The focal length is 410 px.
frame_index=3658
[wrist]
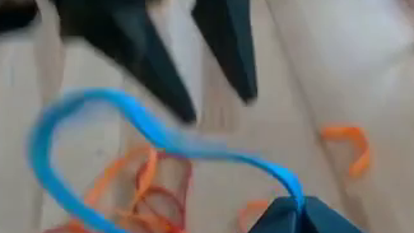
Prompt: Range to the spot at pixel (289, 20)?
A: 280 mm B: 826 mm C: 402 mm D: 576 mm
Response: C: 402 mm

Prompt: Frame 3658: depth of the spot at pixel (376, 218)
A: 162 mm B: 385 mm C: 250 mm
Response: C: 250 mm

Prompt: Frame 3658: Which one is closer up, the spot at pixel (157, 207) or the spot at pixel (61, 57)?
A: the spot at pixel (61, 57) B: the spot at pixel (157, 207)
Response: B: the spot at pixel (157, 207)

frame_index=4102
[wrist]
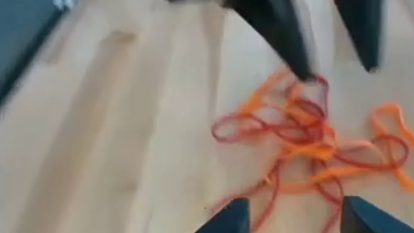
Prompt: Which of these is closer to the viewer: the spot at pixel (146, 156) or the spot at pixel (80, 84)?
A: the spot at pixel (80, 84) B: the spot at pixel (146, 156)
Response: B: the spot at pixel (146, 156)

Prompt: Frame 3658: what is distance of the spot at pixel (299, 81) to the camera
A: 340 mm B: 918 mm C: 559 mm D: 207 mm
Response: A: 340 mm

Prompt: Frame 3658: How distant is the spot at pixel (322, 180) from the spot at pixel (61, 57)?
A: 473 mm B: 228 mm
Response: B: 228 mm

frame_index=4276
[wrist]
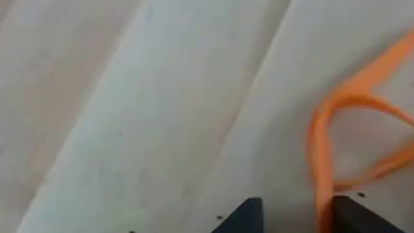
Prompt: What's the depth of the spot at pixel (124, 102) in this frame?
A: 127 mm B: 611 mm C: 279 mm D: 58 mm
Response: A: 127 mm

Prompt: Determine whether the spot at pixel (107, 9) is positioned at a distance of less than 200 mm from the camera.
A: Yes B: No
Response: A: Yes

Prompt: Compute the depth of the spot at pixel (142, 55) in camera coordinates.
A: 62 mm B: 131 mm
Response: B: 131 mm

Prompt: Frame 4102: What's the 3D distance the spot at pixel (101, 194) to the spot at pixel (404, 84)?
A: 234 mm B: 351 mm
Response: A: 234 mm

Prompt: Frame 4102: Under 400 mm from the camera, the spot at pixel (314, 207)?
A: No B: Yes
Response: B: Yes

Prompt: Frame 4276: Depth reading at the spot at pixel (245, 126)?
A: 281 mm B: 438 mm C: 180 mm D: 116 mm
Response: D: 116 mm

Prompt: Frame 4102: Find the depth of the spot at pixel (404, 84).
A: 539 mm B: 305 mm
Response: B: 305 mm

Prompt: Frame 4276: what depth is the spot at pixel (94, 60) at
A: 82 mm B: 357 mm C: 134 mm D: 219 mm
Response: C: 134 mm

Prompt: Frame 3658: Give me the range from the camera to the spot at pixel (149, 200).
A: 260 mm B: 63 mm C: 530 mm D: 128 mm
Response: A: 260 mm

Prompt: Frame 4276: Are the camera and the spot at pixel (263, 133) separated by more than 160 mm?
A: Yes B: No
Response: B: No

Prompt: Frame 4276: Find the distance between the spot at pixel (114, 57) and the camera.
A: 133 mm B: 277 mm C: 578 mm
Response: A: 133 mm

